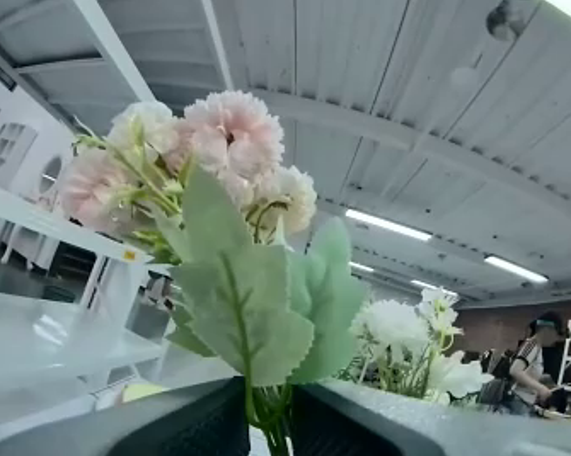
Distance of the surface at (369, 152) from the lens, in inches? 110 inches.
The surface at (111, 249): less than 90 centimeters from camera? Yep.
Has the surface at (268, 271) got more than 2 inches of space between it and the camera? Yep.
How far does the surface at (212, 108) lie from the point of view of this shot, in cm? 13 centimeters.
